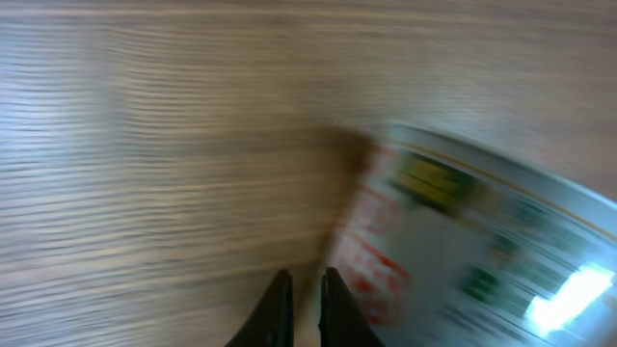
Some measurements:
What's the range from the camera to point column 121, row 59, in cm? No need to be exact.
11 centimetres
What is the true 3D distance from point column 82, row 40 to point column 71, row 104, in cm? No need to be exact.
2 centimetres
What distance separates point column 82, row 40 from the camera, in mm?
111 millimetres
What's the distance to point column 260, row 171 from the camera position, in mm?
134 millimetres
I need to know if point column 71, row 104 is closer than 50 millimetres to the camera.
nope
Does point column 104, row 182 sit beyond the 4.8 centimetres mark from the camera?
yep
